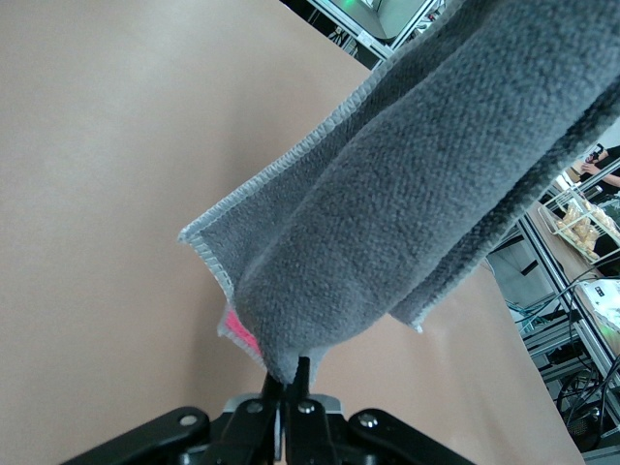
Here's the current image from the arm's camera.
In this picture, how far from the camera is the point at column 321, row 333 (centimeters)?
About 13.5 centimeters
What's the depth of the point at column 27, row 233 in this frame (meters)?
About 0.327 meters
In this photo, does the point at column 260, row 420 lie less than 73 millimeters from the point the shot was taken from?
No
